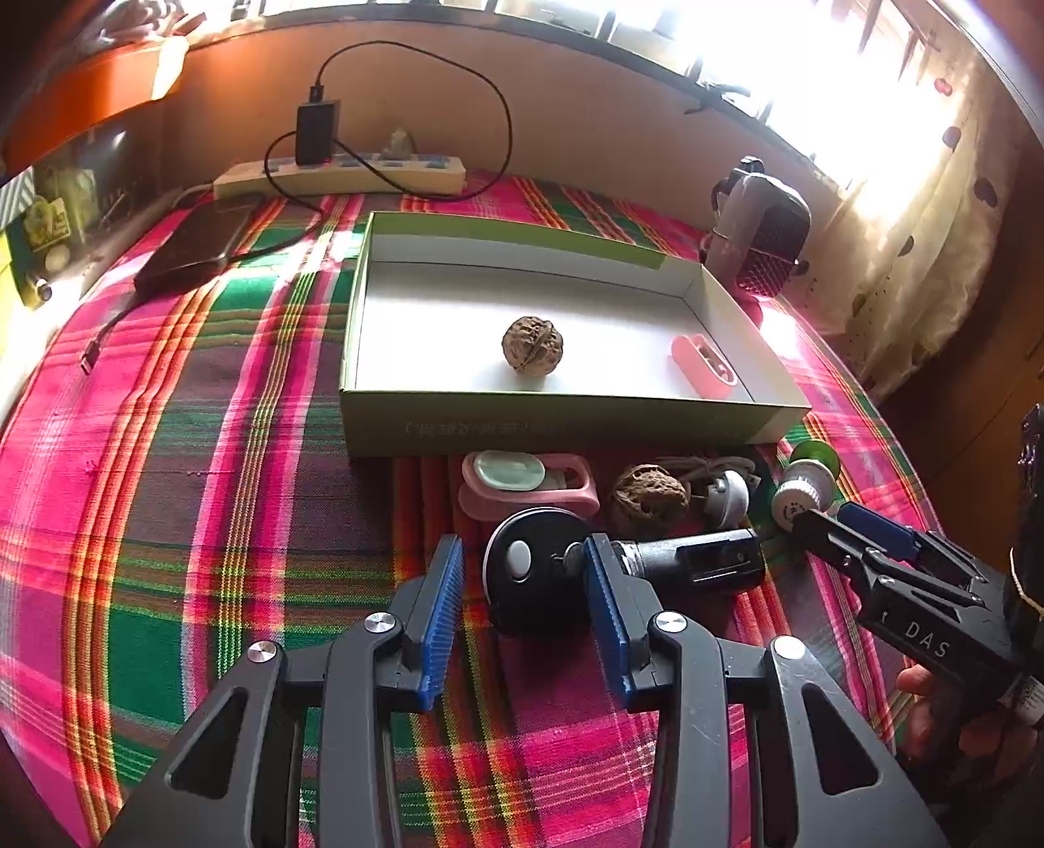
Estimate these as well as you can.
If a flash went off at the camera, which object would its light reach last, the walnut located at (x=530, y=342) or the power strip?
The power strip.
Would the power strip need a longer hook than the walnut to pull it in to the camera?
Yes.
